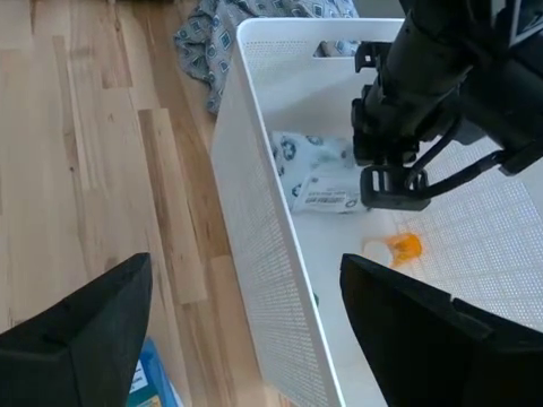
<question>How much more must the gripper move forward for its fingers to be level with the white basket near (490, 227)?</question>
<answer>around 0.292 m</answer>
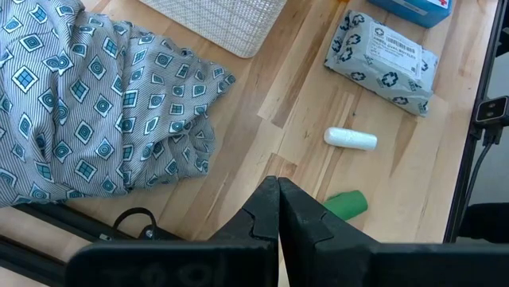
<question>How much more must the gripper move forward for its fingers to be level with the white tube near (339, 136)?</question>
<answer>around 0.268 m</answer>
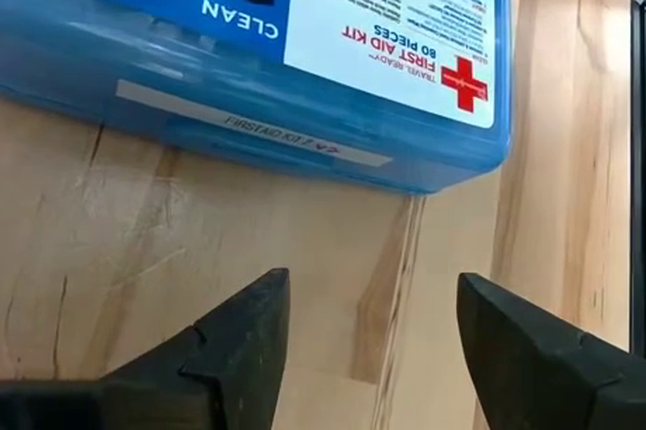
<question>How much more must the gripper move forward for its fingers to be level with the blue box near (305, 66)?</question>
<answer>around 0.022 m</answer>
